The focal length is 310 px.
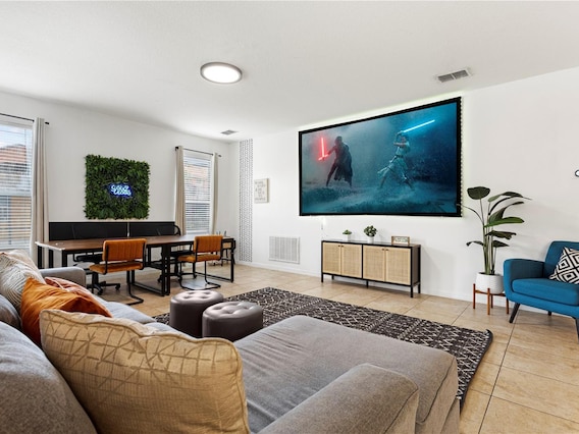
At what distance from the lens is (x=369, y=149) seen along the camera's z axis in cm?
517

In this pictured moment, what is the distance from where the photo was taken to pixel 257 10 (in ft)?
8.57

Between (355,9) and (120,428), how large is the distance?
3.04 m

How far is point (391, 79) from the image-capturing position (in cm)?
393

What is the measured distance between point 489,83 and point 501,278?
2.50 metres

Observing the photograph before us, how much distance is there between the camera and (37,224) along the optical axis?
15.4ft

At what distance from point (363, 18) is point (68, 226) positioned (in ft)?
17.2

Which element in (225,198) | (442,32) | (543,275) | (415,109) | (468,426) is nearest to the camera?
(468,426)

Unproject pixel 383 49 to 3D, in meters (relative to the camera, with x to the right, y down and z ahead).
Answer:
(0.98, -1.73, 3.19)

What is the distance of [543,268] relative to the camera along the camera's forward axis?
11.5 ft

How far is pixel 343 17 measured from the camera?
8.84 feet

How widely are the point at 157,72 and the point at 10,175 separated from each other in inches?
112

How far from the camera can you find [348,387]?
0.96 metres

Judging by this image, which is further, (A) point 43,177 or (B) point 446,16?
(A) point 43,177

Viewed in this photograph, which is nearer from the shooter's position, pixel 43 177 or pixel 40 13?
pixel 40 13

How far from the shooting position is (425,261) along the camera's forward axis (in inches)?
184

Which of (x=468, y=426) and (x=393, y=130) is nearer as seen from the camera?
(x=468, y=426)

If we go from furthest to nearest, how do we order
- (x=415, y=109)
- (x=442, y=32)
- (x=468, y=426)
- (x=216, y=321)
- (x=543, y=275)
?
(x=415, y=109) > (x=543, y=275) > (x=442, y=32) > (x=216, y=321) > (x=468, y=426)

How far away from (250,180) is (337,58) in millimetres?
4168

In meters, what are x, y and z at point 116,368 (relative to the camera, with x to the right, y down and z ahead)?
(-0.37, 0.33, 0.68)

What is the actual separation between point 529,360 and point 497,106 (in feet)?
10.3

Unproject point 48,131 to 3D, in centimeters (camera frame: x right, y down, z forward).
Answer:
(-378, -134, 492)

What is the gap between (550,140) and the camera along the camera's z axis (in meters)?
3.71
